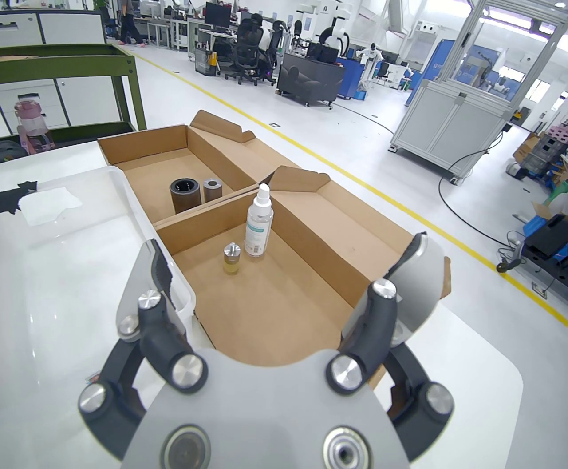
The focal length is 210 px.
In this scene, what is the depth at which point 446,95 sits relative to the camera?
2181mm

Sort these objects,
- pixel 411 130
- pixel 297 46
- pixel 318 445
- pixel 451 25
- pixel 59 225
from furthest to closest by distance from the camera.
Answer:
pixel 451 25, pixel 297 46, pixel 411 130, pixel 59 225, pixel 318 445

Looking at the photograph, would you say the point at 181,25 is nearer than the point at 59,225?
No

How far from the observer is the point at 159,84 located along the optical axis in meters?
2.911

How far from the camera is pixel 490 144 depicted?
2.057 meters

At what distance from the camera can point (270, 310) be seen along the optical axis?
32.3 centimetres

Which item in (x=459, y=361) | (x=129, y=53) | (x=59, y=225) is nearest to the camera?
(x=459, y=361)

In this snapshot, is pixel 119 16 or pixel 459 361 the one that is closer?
pixel 459 361

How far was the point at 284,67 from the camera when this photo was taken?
344.7 cm

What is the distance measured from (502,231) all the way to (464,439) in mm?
2541

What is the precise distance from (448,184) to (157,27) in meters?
6.596

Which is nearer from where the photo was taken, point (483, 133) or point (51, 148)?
point (51, 148)

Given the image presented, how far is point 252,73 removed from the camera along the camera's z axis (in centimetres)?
402.0

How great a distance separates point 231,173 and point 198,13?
19.600 ft

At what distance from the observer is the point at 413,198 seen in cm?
196.4

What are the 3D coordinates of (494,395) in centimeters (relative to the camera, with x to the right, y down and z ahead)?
(33.4, 25.7, 28.2)

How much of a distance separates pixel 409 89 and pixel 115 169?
849.1 centimetres

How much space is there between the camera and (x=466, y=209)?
2.021 m

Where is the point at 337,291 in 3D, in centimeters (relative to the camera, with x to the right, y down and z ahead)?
(10.3, 11.0, 35.9)

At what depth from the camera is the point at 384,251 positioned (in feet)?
1.427

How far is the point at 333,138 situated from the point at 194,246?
2.693 m

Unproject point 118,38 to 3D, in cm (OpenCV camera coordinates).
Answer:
(-372.2, -443.4, 454.9)

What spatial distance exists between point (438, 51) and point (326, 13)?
426.0 cm
